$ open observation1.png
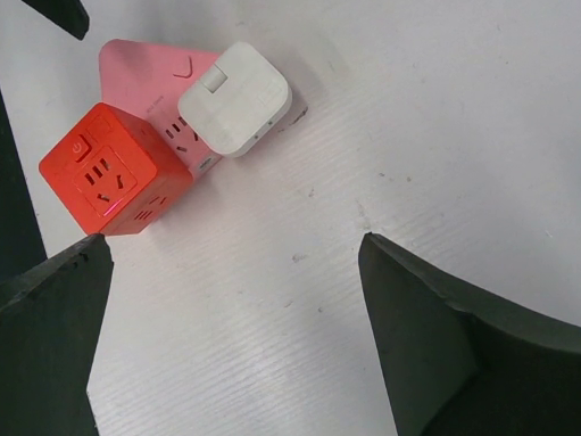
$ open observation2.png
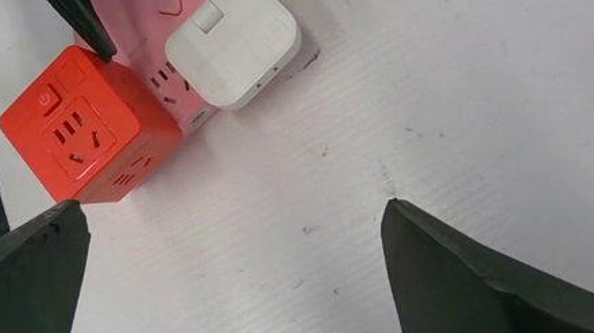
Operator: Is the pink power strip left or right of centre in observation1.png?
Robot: left
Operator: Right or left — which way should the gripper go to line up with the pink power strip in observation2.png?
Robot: left
